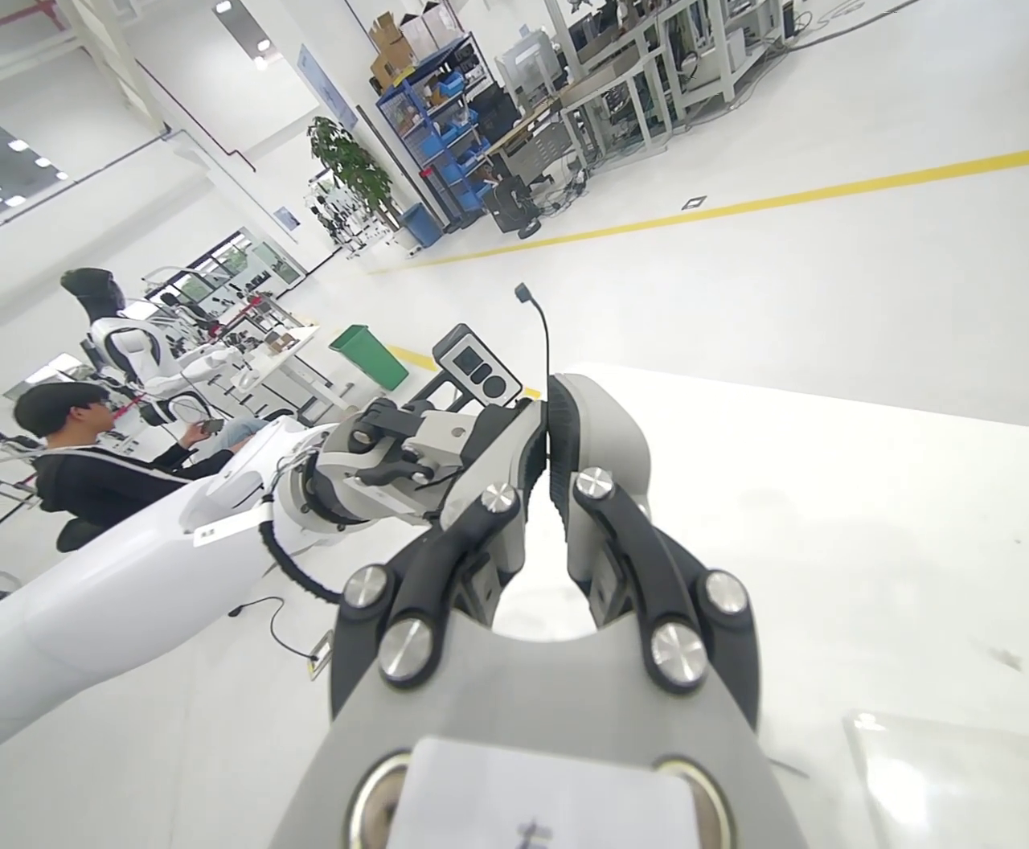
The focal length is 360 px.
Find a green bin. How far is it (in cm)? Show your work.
Pixel: (355, 343)
Endpoints: (344, 332), (397, 386)
Span in pixels = sqrt((397 - 344)^2 + (386 - 332)^2) = 76 px
True span: about 48.9 cm
Depth = focal length * true span / span in pixels = 360 * 48.9 / 76 = 231.6 cm
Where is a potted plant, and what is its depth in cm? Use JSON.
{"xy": [334, 145], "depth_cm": 428.7}
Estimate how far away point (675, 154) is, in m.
2.875
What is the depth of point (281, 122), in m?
5.144
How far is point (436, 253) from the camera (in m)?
4.648
